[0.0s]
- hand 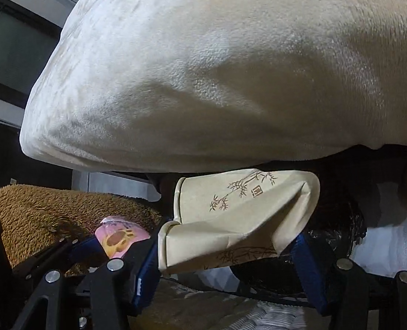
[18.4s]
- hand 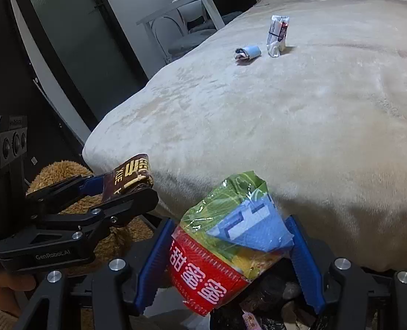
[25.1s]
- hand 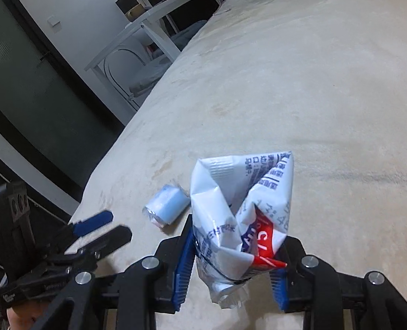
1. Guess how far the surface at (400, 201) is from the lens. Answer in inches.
4.8
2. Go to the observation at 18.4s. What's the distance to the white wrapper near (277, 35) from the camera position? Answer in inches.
14.5
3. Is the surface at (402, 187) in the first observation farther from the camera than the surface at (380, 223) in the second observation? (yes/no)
yes
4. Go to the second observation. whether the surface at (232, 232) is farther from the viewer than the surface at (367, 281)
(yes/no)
yes
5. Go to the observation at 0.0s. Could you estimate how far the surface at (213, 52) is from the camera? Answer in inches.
4.0
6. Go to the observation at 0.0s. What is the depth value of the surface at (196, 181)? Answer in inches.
5.2
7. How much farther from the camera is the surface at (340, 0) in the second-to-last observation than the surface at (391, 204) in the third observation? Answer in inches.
25.1
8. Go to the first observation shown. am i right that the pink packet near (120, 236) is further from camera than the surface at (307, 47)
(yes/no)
yes
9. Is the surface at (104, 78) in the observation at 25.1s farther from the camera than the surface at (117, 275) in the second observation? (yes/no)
yes
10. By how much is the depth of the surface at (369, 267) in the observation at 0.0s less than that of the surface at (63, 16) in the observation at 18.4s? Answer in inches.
30.4
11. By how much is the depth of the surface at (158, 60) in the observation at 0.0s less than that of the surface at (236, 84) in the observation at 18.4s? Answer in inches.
9.9
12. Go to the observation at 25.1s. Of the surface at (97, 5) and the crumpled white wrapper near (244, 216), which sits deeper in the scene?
surface at (97, 5)
